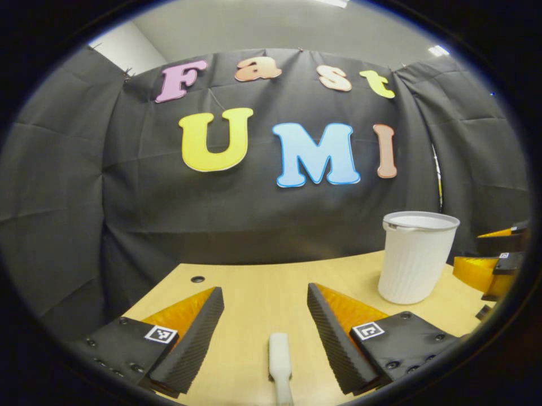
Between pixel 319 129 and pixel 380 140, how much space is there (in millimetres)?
372

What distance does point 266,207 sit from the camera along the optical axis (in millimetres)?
812

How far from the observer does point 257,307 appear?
1.394 ft

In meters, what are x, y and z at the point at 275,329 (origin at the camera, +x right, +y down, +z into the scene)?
(0.017, 0.336, 0.327)

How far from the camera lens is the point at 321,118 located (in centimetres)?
81.4

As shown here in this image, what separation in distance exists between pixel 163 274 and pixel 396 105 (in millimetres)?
1890

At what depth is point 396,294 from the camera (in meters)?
0.352

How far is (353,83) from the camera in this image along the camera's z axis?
0.808m

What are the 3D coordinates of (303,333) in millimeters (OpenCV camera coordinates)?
(80, 337, 305)

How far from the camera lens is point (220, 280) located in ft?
1.915

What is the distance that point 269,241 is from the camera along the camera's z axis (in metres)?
0.822

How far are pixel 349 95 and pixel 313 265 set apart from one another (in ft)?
3.482

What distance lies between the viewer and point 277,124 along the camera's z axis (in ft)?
2.655

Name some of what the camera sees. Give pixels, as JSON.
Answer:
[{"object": "broom", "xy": [280, 361]}, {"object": "bright ceiling light", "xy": [438, 51]}]

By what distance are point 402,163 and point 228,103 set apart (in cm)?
106.0
